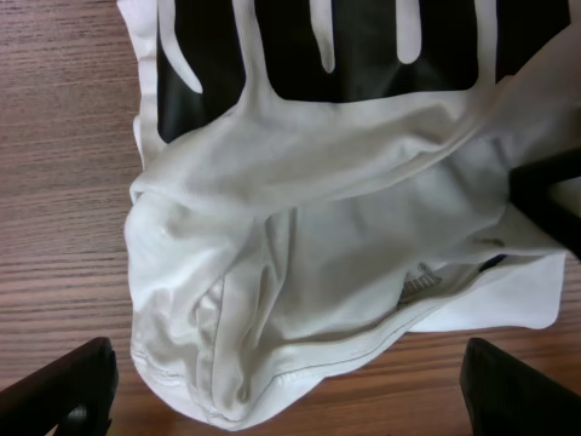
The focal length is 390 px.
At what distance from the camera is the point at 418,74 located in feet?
0.494

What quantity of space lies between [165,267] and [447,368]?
8.97 inches

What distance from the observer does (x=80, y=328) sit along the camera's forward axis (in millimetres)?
234

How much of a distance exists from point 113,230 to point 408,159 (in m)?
0.151

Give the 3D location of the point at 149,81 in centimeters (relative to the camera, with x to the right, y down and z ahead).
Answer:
(-5.9, -5.7, 16.5)

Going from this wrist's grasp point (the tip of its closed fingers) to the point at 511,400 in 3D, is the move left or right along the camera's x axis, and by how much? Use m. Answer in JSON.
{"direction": "right", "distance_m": 0.043}

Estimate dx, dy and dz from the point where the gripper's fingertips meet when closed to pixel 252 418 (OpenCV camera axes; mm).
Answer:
(-17, 56, 81)

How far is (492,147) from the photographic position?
0.162 m

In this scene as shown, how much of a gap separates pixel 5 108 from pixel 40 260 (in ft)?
0.266

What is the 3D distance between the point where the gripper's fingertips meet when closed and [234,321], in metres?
0.068

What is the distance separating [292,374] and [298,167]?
0.091 m

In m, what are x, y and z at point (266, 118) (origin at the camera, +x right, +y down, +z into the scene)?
(-0.009, -0.038, 0.148)

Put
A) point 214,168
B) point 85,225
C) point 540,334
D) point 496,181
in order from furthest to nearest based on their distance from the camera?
point 540,334, point 85,225, point 496,181, point 214,168

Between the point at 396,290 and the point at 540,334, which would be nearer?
the point at 396,290

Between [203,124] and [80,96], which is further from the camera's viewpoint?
[80,96]

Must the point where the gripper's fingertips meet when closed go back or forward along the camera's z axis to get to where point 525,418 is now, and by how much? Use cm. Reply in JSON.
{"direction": "back", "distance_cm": 2.4}

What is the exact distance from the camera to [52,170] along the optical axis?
0.187m

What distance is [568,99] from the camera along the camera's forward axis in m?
0.150

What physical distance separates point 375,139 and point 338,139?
0.047ft

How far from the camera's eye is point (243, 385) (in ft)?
0.535

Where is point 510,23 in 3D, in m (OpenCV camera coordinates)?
(0.087, -0.077, 0.153)

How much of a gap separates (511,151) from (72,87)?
189mm

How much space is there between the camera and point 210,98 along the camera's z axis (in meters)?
0.147

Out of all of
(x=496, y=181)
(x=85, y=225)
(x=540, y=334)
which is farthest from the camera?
(x=540, y=334)

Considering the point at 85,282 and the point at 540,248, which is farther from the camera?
the point at 85,282

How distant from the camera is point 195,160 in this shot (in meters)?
0.144

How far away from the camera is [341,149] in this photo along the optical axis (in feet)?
0.497
